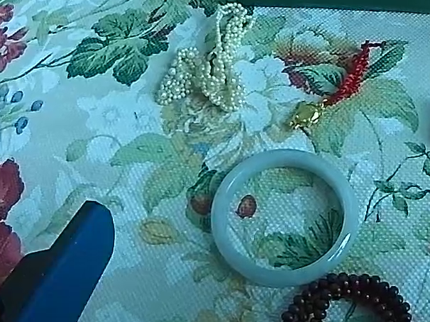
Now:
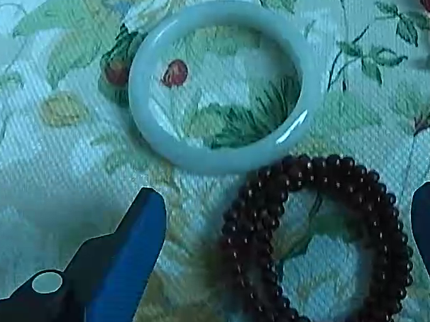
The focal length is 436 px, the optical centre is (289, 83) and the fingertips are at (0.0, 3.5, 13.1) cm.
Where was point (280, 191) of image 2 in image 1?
[324, 300]
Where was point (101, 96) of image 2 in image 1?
[189, 222]
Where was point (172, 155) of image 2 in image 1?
[244, 271]
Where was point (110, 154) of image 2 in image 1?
[196, 268]
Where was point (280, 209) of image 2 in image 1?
[323, 313]
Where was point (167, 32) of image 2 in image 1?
[240, 174]
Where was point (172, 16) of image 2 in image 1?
[243, 159]
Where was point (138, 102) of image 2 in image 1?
[218, 228]
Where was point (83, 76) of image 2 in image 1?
[173, 205]
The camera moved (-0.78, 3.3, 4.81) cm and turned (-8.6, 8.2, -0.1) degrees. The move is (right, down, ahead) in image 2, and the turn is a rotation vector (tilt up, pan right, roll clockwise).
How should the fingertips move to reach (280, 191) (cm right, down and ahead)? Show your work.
Same point in image 1: (324, 300)
Lens distortion: too large to triangulate
Depth by eye ≈ 13.6 cm
Right of the camera = (x − centre x) × depth / focal length = (280 − 289) × 13.6 / 436 = -0.3 cm
Down from the camera = (y − centre y) × depth / focal length = (191 − 83) × 13.6 / 436 = 3.4 cm
From the fingertips = (right, down, depth) − fingertips = (-0.3, 3.4, 13.6) − (0.0, 3.5, 13.1) = (-0.3, -0.1, 0.5) cm
If I closed now, would that point be between the fingertips? maybe
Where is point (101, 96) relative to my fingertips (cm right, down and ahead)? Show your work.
Same point in image 1: (189, 222)
Lens distortion: too large to triangulate
Depth by eye ≈ 15.4 cm
Right of the camera ≈ -7.1 cm
Down from the camera ≈ 0.5 cm
From the fingertips = (right, down, depth) − fingertips = (-7.1, 0.5, 15.4) − (0.0, 3.5, 13.1) = (-7.1, -3.0, 2.3) cm
If I closed now, would that point be between the fingertips? no
